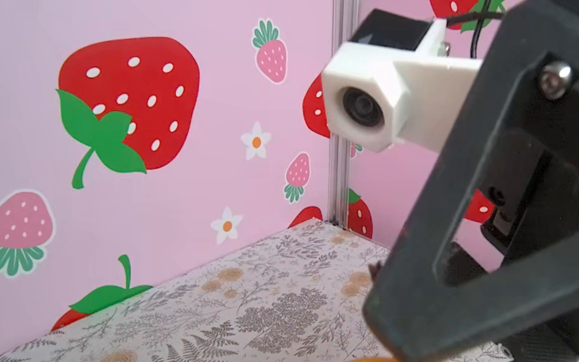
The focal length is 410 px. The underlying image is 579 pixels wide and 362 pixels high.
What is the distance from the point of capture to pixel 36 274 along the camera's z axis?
0.60 m

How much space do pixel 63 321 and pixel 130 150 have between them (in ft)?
0.76

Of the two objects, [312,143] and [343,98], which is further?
[312,143]

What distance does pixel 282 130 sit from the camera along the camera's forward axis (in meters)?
0.80

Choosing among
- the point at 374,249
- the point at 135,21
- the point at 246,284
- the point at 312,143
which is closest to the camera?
the point at 135,21

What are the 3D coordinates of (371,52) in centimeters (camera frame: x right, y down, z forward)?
(3.0, -4.3, 15.1)

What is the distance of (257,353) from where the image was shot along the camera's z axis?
547 millimetres

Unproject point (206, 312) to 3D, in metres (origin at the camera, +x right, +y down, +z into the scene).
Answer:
(-0.114, 0.181, 0.635)

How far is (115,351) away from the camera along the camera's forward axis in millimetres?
575

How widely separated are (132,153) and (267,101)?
0.23 metres

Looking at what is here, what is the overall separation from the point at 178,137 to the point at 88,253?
0.19 metres

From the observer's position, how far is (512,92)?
3.15 inches

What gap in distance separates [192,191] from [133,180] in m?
0.09

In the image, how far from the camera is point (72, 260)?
0.62 meters

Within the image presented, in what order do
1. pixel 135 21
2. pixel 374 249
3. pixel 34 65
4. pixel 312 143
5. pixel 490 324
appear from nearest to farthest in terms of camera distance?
pixel 490 324 < pixel 34 65 < pixel 135 21 < pixel 374 249 < pixel 312 143

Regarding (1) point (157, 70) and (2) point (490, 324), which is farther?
(1) point (157, 70)

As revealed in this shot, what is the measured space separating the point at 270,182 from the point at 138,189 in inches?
9.12

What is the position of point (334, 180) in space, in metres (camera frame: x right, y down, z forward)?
(0.101, 0.000, 0.903)

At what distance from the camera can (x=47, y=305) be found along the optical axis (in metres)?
0.62

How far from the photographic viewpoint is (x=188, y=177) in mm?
701

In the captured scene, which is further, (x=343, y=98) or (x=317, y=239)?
(x=317, y=239)

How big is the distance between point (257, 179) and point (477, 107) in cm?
71.0

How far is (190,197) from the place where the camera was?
71.2 cm
